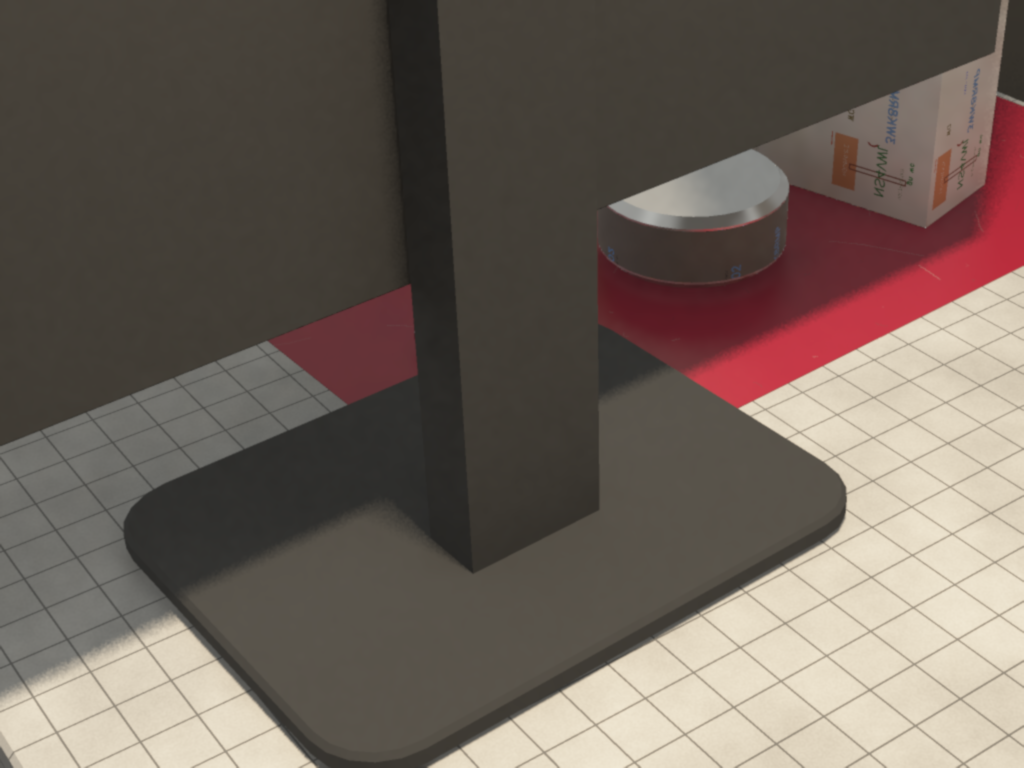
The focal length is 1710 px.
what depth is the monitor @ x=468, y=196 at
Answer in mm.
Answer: I'd estimate 499 millimetres.
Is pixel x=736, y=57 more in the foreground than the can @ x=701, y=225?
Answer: Yep.
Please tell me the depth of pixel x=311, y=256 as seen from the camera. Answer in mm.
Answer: Approximately 507 millimetres.
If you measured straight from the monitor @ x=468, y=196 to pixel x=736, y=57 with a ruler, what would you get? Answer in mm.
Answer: Looks like 135 millimetres.
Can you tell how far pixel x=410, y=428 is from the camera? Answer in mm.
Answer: Somewhere near 645 millimetres.
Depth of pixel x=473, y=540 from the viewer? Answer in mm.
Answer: That's 565 millimetres.
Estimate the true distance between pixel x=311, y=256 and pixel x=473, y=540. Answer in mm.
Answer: It comes to 117 millimetres.
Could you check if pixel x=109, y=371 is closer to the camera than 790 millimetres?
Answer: Yep.
